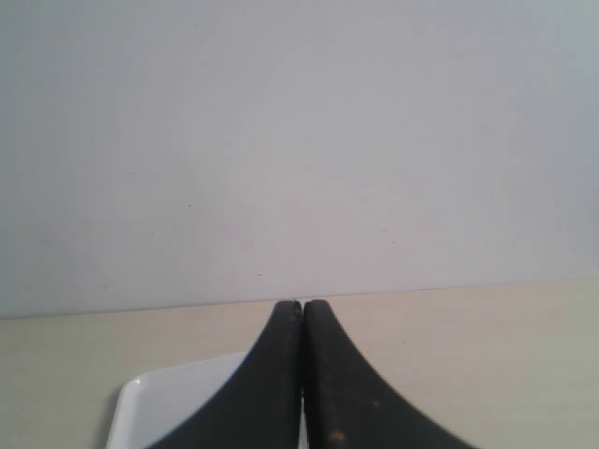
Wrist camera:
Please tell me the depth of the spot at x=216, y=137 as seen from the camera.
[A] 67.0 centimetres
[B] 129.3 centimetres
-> [A]
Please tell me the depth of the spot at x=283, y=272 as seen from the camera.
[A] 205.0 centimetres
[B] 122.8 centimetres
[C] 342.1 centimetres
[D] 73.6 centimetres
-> [D]
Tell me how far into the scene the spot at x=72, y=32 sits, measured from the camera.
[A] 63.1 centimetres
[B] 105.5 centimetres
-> [A]
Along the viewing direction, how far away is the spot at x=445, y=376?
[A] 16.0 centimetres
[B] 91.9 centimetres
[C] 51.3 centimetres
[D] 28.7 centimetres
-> [C]
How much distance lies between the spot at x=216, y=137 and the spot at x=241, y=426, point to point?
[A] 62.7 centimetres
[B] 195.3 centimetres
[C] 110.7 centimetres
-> [A]
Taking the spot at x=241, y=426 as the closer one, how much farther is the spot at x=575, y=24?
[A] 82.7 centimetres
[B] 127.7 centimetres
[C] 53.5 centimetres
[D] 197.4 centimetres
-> [C]
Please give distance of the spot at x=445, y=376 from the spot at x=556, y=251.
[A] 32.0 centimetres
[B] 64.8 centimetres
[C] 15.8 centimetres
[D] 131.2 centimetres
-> [A]
